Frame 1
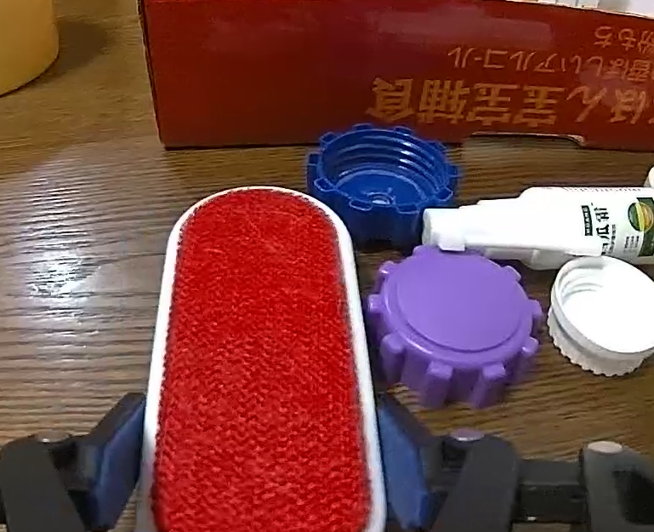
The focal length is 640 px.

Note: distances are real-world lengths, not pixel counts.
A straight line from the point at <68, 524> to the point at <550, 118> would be 25.2 cm long.
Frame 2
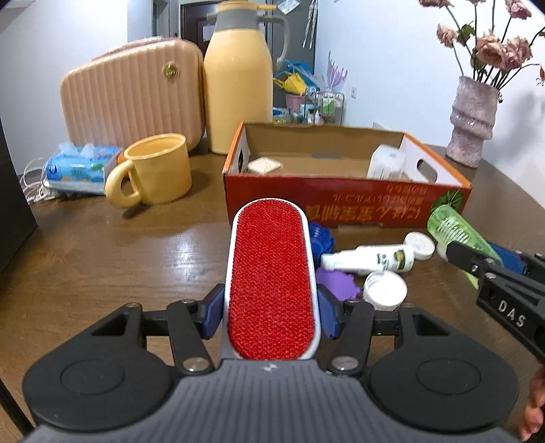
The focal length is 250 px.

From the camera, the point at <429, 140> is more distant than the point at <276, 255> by 81.2 cm.
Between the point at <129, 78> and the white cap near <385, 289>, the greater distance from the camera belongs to the point at <129, 78>.
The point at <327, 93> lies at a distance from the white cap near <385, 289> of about 199.3 cm.
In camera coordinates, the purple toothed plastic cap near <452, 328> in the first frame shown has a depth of 17.6 cm.
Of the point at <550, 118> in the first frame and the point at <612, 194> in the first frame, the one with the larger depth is the point at <550, 118> in the first frame.
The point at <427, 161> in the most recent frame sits 37.3 cm from the camera.
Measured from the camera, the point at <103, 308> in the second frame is 20.2 cm away.
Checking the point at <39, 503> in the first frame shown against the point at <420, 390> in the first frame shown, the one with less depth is the point at <39, 503> in the first frame shown.
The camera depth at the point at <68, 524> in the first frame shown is 7.2 cm.
